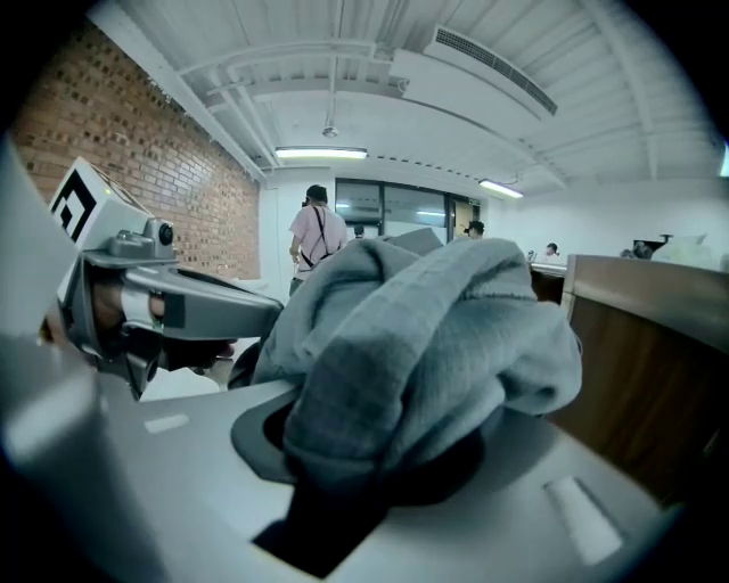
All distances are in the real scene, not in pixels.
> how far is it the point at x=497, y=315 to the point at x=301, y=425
4 inches
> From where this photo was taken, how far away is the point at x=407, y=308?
3 inches
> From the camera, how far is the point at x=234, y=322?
4 inches
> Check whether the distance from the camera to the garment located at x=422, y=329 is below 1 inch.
no
